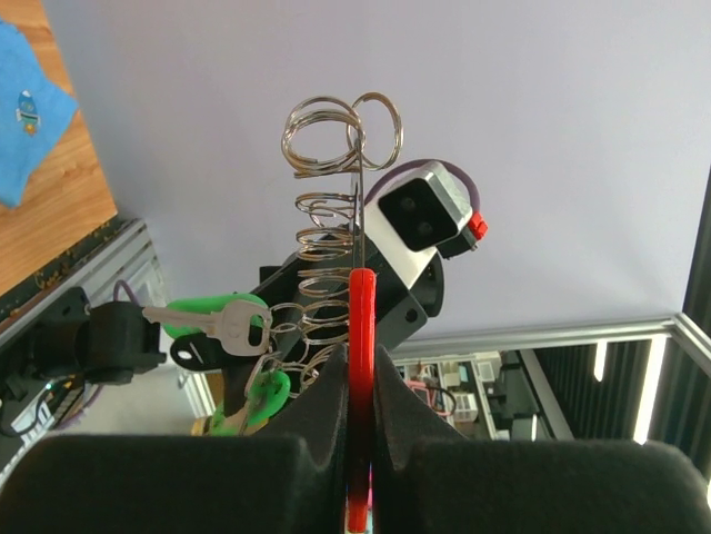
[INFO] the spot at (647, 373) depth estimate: 314 cm
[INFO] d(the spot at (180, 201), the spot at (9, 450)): 43 cm
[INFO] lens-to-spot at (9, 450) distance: 50 cm
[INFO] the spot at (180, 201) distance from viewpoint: 80 cm
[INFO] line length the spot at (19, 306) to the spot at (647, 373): 354 cm
